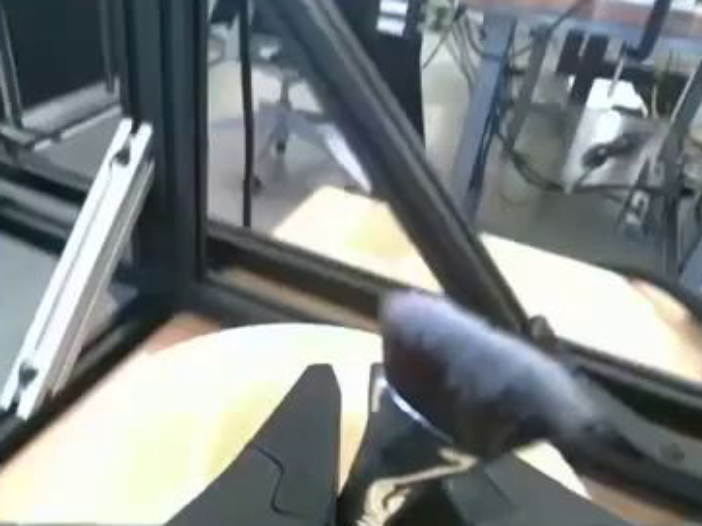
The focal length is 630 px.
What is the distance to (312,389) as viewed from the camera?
0.301ft

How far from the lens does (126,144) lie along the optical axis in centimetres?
28.2

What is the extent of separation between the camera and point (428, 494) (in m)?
0.070

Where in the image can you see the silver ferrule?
(387,467)

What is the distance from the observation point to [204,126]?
285 millimetres

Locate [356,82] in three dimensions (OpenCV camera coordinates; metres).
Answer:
(0.001, -0.068, 0.242)

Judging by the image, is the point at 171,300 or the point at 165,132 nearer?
the point at 165,132

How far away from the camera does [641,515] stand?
0.269 m

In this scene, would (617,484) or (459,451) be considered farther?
(617,484)

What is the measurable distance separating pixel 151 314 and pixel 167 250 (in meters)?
0.035

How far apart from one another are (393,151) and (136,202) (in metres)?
0.126

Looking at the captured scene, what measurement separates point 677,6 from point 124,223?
1391mm

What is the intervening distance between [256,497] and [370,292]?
0.840ft

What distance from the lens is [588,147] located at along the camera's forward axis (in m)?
2.247

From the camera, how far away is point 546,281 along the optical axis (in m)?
0.408

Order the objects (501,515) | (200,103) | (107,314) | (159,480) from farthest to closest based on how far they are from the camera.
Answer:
(107,314)
(200,103)
(159,480)
(501,515)

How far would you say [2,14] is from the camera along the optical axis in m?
2.222

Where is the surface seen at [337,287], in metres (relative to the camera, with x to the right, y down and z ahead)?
(-0.008, 0.012, 0.321)
